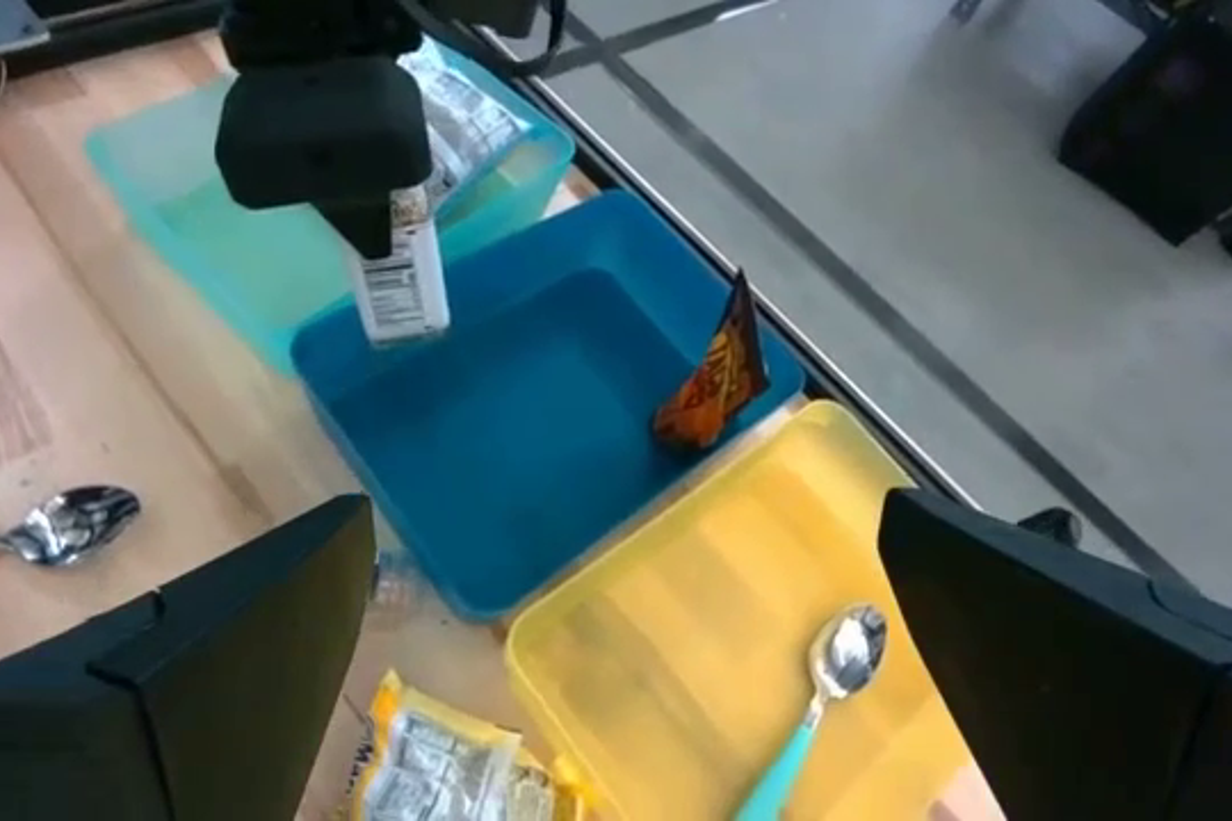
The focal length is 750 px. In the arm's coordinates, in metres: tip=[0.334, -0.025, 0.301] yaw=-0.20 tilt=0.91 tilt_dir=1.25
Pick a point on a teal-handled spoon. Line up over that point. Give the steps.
Teal-handled spoon: at (829, 683)
Where the gripper would land: (505, 755)
Offset right in the picture ≈ 0.185 m
Offset up in the picture ≈ 0.045 m
Picture right, in the arm's axes = (cos(yaw), sin(yaw)) = (cos(-0.20), sin(-0.20)) = (0.980, -0.199)
Picture up, in the arm's axes = (-sin(yaw), cos(yaw)) = (0.199, 0.980)
Move = offset right * picture right + offset up * picture up = 0.185 * (0.980, -0.199) + 0.045 * (0.199, 0.980) = (0.190, 0.007) m
Goal = tip + move = (0.334, -0.025) + (0.190, 0.007) = (0.524, -0.018) m
Distance to move = sqrt(0.190^2 + 0.007^2) = 0.190 m
Lined up already (within 0.02 m)? 0.190 >= 0.02, so no
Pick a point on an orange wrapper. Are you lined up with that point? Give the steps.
Orange wrapper: at (710, 388)
Where the gripper would land: (505, 755)
Offset right in the picture ≈ 0.106 m
Offset up in the picture ≈ 0.194 m
Picture right, in the arm's axes = (cos(yaw), sin(yaw)) = (cos(-0.20), sin(-0.20)) = (0.980, -0.199)
Picture up, in the arm's axes = (-sin(yaw), cos(yaw)) = (0.199, 0.980)
Move = offset right * picture right + offset up * picture up = 0.106 * (0.980, -0.199) + 0.194 * (0.199, 0.980) = (0.142, 0.169) m
Goal = tip + move = (0.334, -0.025) + (0.142, 0.169) = (0.476, 0.144) m
Distance to move = sqrt(0.142^2 + 0.169^2) = 0.221 m
Lined up (within 0.02 m)? 0.221 >= 0.02, so no
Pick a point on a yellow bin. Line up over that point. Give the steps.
Yellow bin: at (717, 616)
Where the gripper would land: (505, 755)
Offset right in the picture ≈ 0.123 m
Offset up in the picture ≈ 0.082 m
Picture right, in the arm's axes = (cos(yaw), sin(yaw)) = (cos(-0.20), sin(-0.20)) = (0.980, -0.199)
Picture up, in the arm's axes = (-sin(yaw), cos(yaw)) = (0.199, 0.980)
Move = offset right * picture right + offset up * picture up = 0.123 * (0.980, -0.199) + 0.082 * (0.199, 0.980) = (0.137, 0.056) m
Goal = tip + move = (0.334, -0.025) + (0.137, 0.056) = (0.471, 0.031) m
Distance to move = sqrt(0.137^2 + 0.056^2) = 0.148 m
Lined up already (within 0.02 m)? 0.148 >= 0.02, so no
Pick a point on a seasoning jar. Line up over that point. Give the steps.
Seasoning jar: at (400, 283)
Where the gripper would land: (505, 755)
Offset right in the picture ≈ -0.067 m
Offset up in the picture ≈ 0.186 m
Picture right, in the arm's axes = (cos(yaw), sin(yaw)) = (cos(-0.20), sin(-0.20)) = (0.980, -0.199)
Picture up, in the arm's axes = (-sin(yaw), cos(yaw)) = (0.199, 0.980)
Move = offset right * picture right + offset up * picture up = -0.067 * (0.980, -0.199) + 0.186 * (0.199, 0.980) = (-0.029, 0.196) m
Goal = tip + move = (0.334, -0.025) + (-0.029, 0.196) = (0.305, 0.171) m
Distance to move = sqrt((-0.029)^2 + 0.196^2) = 0.198 m
Lined up already (within 0.02 m)? 0.198 >= 0.02, so no
